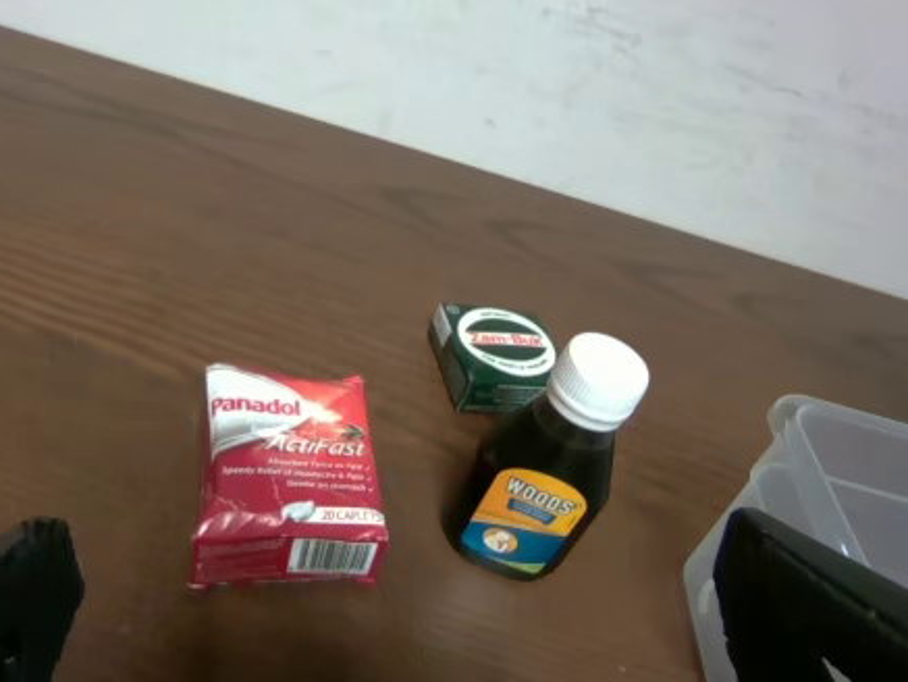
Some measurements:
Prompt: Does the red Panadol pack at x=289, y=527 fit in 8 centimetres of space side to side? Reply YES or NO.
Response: YES

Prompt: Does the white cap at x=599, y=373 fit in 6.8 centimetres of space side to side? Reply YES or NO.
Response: YES

